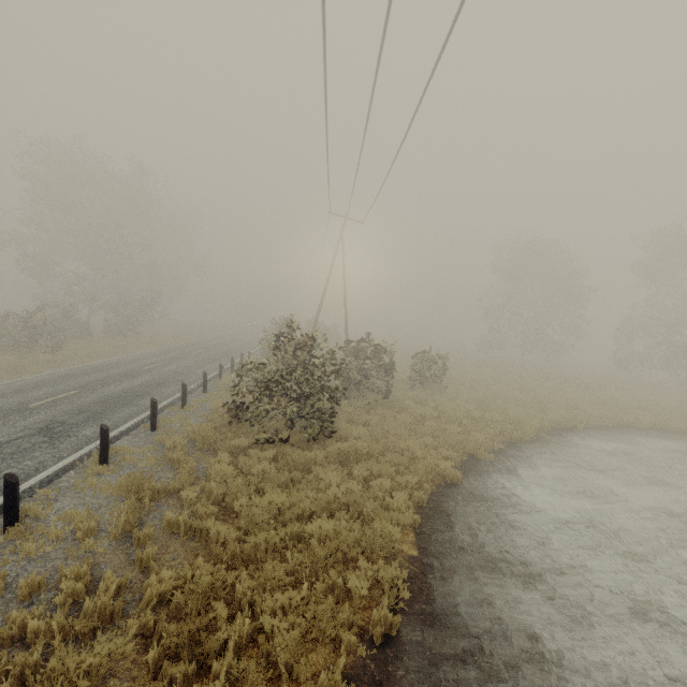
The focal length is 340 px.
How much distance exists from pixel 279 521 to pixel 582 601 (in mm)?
5472

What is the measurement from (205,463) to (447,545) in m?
6.21

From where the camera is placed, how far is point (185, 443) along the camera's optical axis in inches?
367

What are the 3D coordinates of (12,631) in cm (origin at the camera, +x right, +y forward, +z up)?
(-391, 406, -341)

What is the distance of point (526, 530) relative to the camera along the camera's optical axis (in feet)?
25.5

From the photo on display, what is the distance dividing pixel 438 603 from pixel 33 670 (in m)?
5.23

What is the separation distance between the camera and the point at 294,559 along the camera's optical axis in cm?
571

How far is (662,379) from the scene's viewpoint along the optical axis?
33000 millimetres

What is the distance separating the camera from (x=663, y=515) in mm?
9078

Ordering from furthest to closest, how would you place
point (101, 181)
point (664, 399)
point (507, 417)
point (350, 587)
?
point (101, 181)
point (664, 399)
point (507, 417)
point (350, 587)

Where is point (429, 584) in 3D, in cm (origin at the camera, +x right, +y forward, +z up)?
(147, 585, -411)

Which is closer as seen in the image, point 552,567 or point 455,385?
point 552,567

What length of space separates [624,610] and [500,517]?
2582 mm

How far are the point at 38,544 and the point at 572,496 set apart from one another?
1214 centimetres

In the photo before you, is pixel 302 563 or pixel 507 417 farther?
pixel 507 417

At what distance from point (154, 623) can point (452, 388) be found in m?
18.8

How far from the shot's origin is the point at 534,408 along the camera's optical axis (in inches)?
648

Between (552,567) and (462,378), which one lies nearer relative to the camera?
(552,567)

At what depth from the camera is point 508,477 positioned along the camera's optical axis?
1040 cm

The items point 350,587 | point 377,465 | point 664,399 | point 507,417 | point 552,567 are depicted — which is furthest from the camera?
point 664,399

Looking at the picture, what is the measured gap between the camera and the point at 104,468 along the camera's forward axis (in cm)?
816
